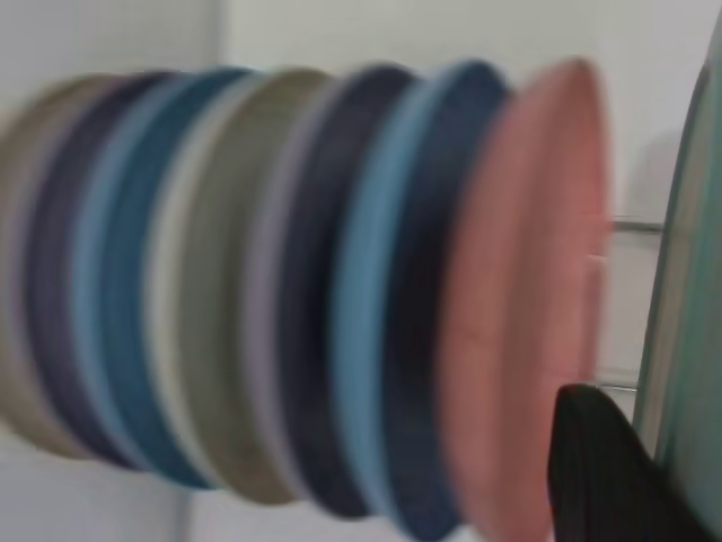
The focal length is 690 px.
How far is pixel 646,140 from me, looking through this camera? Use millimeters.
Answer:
Pixel 646,140 sits about 370 mm away.
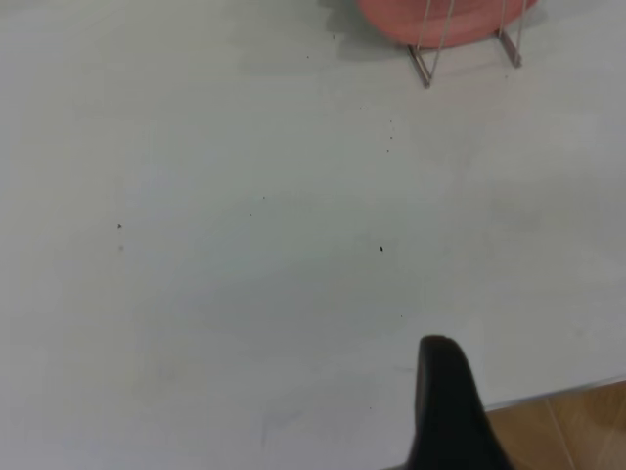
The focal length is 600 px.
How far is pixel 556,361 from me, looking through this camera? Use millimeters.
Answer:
Pixel 556,361 sits about 429 mm away.
